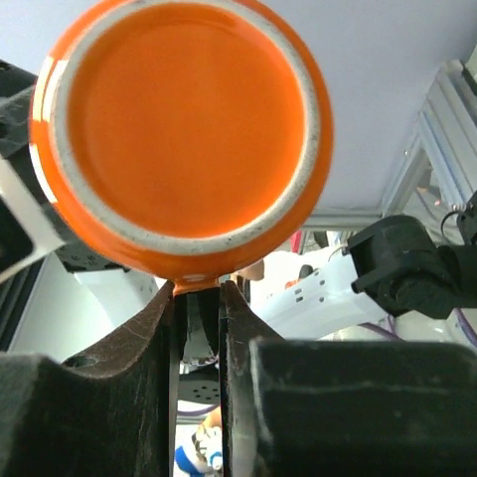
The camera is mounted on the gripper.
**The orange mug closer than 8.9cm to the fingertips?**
Yes

